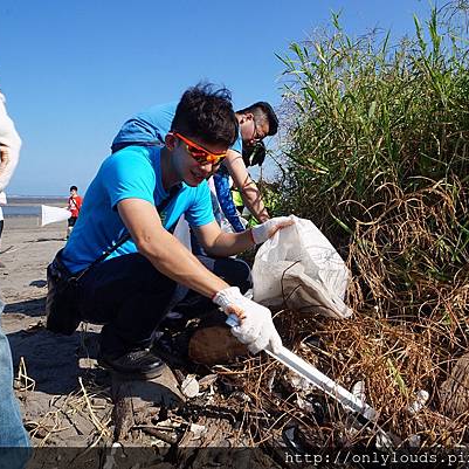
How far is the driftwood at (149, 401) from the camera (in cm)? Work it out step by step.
Endpoints: (118, 375), (118, 442)
Physical size ≈ 25.5 cm
Apparent size = 442 - 375 = 67 px
Focal length ≈ 450 px
Distance from the camera = focal length * physical size / apparent size = 450 * 25.5 / 67 = 171.3 cm
